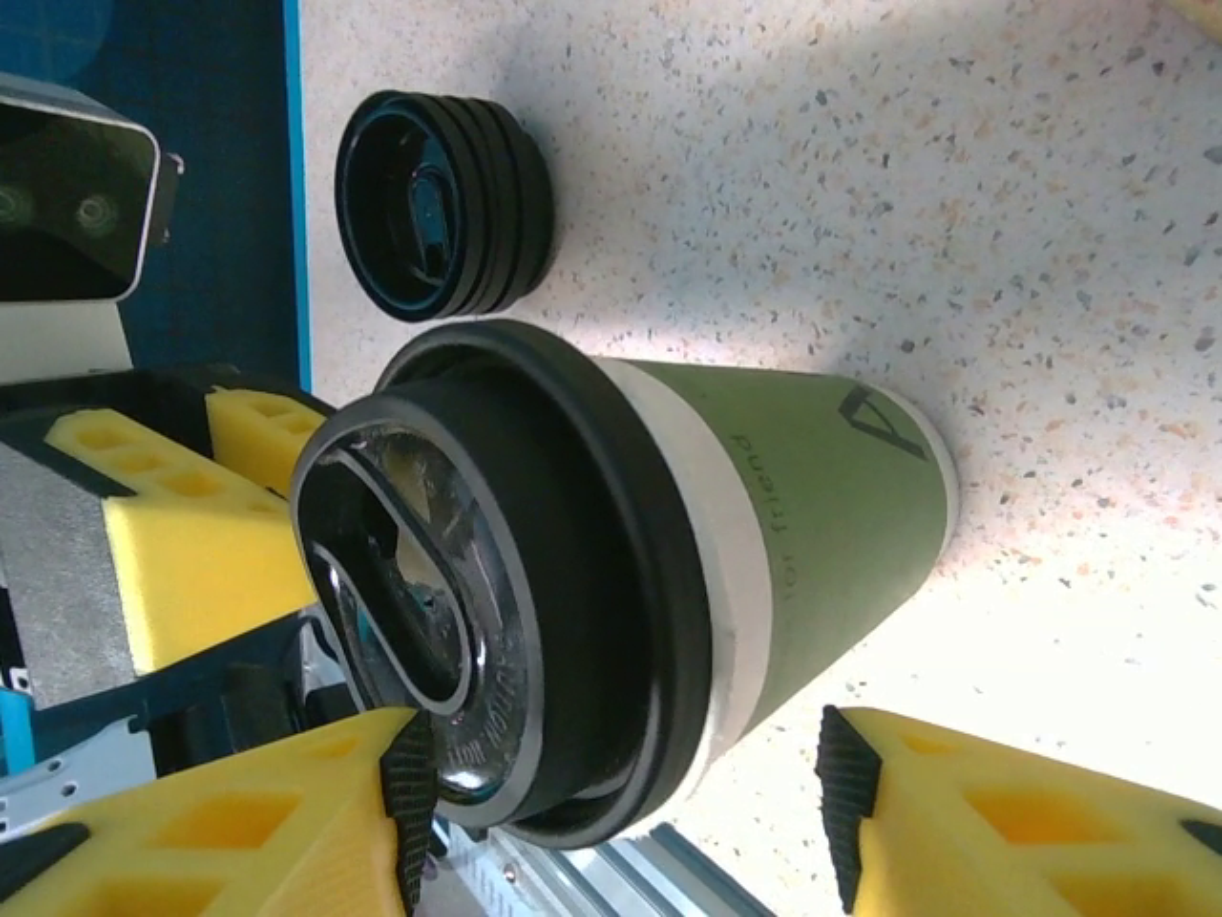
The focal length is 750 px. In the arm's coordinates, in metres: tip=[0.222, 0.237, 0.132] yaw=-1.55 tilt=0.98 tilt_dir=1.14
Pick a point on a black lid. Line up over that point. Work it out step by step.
Black lid: at (541, 616)
Where the gripper would land: (680, 724)
Gap right in the image ≈ -0.006 m
Gap up in the image ≈ 0.016 m
Image right, in the arm's axes = (cos(yaw), sin(yaw)) = (cos(-1.55), sin(-1.55)) = (0.021, -1.000)
Image up, in the arm's axes = (-sin(yaw), cos(yaw)) = (1.000, 0.021)
Move = gap right × image right + gap up × image up = -0.006 × (0.021, -1.000) + 0.016 × (1.000, 0.021) = (0.016, 0.006) m
Target = tip + move = (0.222, 0.237) + (0.016, 0.006) = (0.238, 0.243) m
Distance to move = √(0.016² + 0.006²) = 0.017 m
Lined up already (within 0.02 m)? 0.017 < 0.02, so yes
